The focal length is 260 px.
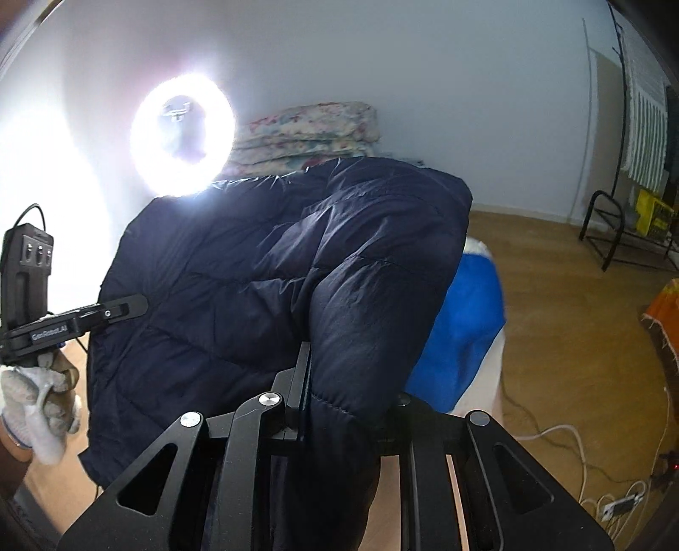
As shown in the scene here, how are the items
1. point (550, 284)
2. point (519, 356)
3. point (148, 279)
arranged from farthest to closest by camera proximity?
point (550, 284) → point (519, 356) → point (148, 279)

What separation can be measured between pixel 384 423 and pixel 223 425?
0.170 feet

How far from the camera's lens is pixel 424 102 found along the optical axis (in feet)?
3.51

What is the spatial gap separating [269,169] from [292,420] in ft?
3.65

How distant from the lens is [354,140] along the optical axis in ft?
2.90

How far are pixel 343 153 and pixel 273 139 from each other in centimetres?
29.1

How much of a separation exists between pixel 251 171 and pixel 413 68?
983 millimetres

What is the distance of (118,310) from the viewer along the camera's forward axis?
7.45 inches

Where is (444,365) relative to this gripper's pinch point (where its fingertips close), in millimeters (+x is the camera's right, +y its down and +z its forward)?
(100, 39, 85)

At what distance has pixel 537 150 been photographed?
41.76 inches

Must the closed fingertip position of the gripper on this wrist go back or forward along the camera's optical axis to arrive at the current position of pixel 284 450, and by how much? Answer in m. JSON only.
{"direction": "back", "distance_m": 0.062}

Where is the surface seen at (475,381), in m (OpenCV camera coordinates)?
(0.132, 0.092, 0.205)

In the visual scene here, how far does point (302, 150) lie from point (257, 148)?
20.0cm

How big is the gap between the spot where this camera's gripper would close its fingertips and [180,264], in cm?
17.2

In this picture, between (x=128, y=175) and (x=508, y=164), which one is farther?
(x=508, y=164)

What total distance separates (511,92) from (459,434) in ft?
5.45

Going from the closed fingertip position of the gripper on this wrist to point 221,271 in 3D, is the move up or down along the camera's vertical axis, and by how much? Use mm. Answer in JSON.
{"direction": "up", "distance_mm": 46}

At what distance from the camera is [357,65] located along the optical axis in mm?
996

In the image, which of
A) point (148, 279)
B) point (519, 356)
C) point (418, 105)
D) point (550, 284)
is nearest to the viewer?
point (148, 279)

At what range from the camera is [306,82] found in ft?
3.53

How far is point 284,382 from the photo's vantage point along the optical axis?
93 mm

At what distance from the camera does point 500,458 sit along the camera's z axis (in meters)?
0.05

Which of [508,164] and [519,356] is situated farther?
[508,164]

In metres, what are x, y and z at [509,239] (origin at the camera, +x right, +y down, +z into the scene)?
(0.884, -0.215, 1.087)

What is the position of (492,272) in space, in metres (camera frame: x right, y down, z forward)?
(0.184, -0.011, 0.263)

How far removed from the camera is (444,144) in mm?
1195

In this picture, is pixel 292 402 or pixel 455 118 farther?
pixel 455 118
